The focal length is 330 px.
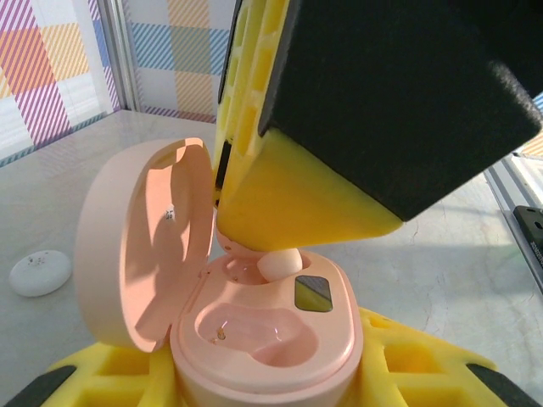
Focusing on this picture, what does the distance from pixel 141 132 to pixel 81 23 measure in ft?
0.80

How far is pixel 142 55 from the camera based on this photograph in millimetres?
724

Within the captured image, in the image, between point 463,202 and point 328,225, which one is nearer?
point 328,225

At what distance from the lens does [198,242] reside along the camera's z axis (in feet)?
0.32

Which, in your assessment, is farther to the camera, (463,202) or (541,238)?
(463,202)

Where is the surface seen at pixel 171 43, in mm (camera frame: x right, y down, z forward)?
(-199, -337, 693)

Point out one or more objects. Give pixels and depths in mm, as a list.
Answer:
- white case (38, 273): 300 mm
- pink charging case (267, 340): 66 mm

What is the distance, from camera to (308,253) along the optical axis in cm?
9.8

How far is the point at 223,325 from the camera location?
0.07 m

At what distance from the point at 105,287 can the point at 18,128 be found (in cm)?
64.3

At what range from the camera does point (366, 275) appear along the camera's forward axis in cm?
34.0

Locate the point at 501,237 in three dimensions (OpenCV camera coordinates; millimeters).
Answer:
(283, 40, 399)

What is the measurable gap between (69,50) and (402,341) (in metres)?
0.74

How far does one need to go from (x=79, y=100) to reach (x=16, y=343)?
535mm

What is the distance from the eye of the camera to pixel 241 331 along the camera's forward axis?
0.224ft

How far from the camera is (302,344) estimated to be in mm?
64

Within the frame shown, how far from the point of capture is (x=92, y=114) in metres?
0.70

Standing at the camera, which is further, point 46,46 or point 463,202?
point 46,46
